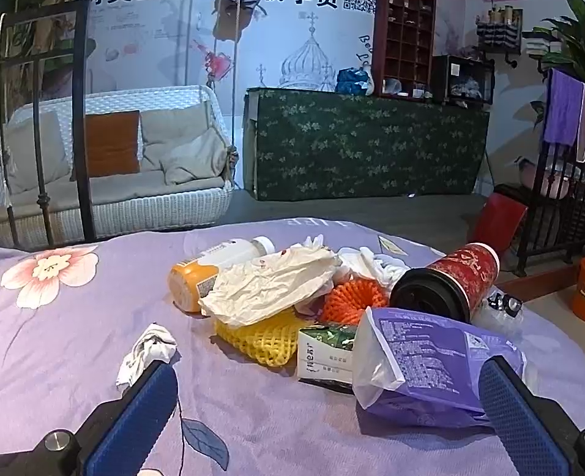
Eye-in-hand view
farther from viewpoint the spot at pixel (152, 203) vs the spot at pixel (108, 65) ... spot at pixel (108, 65)
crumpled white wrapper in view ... 1
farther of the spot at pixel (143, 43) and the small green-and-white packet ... spot at pixel (143, 43)
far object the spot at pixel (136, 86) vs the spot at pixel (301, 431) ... spot at pixel (136, 86)
